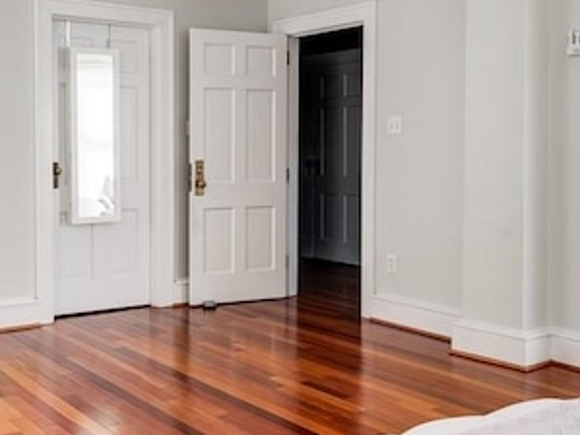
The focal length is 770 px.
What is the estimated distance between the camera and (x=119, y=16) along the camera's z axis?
5271 millimetres

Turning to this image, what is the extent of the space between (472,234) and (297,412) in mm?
1676

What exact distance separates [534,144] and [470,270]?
79 centimetres

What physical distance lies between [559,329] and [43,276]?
3125 millimetres

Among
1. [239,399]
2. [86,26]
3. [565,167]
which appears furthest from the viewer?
[86,26]

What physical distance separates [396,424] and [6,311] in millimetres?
2690

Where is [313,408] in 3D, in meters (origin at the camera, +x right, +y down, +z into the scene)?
(0.09, 0.85, 3.54)

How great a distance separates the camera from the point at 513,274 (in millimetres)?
4383

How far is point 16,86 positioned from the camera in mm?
4812

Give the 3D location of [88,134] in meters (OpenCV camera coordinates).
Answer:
(-1.42, -0.58, 5.28)

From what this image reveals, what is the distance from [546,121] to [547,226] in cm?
57

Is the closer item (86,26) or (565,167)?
(565,167)

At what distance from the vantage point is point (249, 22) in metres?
6.04

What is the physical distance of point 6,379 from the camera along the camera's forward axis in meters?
3.78

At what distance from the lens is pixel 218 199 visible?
226 inches

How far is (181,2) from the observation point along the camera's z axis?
562 centimetres

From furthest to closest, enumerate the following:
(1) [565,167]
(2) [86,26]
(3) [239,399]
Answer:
(2) [86,26] → (1) [565,167] → (3) [239,399]

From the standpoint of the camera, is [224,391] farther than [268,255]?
No

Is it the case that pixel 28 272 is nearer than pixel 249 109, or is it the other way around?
pixel 28 272

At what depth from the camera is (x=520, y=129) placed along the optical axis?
4.31 metres

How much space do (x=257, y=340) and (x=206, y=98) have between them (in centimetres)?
188

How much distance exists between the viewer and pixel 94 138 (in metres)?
5.31

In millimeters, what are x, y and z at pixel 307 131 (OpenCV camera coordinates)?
(180, -966, 8662)
